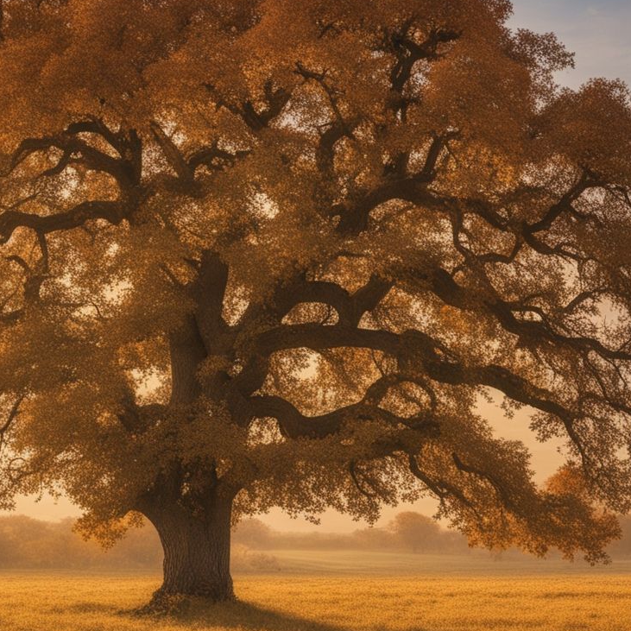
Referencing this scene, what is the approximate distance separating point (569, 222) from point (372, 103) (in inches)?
253

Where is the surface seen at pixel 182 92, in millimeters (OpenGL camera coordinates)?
(-3360, 5616, -23631)

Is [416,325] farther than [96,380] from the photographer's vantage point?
Yes

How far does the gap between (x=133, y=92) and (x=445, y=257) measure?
30.1ft

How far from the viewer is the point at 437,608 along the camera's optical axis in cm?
2768

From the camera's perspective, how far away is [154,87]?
76.7 ft

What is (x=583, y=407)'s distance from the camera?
82.8ft

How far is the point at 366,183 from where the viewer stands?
25.3 m

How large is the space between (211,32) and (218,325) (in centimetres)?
814

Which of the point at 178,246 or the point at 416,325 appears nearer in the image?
the point at 178,246

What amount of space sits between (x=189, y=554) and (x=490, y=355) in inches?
409

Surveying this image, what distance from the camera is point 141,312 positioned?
23615mm

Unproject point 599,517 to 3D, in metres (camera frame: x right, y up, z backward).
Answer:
(7.62, -5.42, -25.06)

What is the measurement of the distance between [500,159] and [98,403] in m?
12.0

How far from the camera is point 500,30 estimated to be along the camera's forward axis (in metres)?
26.2

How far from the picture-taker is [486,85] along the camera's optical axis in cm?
2240

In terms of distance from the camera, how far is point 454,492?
2597 cm

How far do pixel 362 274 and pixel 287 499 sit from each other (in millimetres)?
7314

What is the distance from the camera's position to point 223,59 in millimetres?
23579

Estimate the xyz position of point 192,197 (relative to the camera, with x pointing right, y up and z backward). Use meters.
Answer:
(-3.40, 3.27, -25.82)

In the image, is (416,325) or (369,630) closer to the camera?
(369,630)
